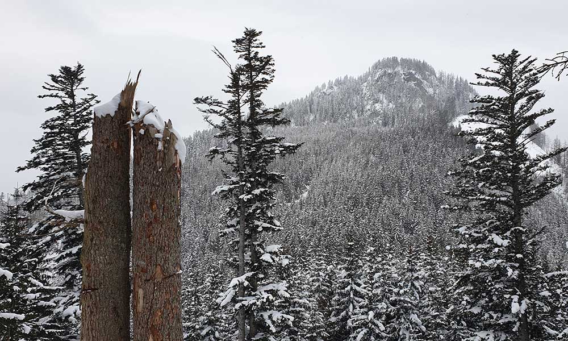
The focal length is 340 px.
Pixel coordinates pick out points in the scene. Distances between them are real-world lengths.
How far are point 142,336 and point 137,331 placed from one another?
0.23 feet

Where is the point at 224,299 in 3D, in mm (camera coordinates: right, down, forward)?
(-1884, 4084, 10875)

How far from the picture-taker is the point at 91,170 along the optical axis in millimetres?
3262

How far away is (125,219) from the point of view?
338 cm

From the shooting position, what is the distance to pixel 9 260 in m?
10.2

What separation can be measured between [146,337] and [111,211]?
1197 millimetres

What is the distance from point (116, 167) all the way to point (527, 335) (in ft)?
42.4

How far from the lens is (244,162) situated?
12.5 meters

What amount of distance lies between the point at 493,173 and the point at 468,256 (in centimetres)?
322

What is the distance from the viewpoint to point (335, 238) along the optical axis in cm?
5950

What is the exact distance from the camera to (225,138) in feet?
39.4

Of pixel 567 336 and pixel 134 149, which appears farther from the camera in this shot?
pixel 567 336

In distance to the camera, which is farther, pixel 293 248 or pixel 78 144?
pixel 293 248

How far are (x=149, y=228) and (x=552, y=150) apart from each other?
45.7 feet

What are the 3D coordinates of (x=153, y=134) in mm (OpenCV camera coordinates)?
(-1224, -332, 3203)

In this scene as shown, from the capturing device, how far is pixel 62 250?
10352 millimetres

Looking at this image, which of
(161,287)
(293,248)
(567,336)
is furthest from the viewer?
(293,248)

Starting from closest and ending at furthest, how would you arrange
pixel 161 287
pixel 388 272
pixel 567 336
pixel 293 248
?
pixel 161 287
pixel 567 336
pixel 388 272
pixel 293 248

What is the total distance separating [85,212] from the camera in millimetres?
3250

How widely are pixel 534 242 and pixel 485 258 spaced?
1523 millimetres

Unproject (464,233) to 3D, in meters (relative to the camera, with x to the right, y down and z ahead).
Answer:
(6.06, 2.11, 11.52)

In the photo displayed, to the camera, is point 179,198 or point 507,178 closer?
point 179,198

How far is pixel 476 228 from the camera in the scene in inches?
461
